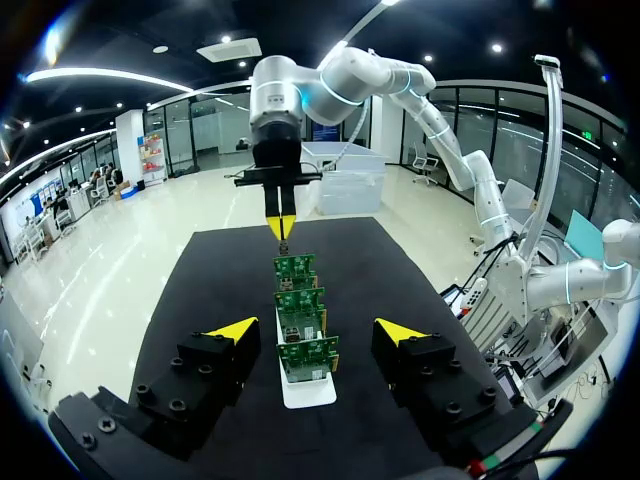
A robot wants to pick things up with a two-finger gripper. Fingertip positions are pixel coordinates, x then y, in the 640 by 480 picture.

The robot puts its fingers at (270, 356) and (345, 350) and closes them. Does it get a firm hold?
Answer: Yes

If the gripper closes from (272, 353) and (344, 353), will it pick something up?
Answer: Yes

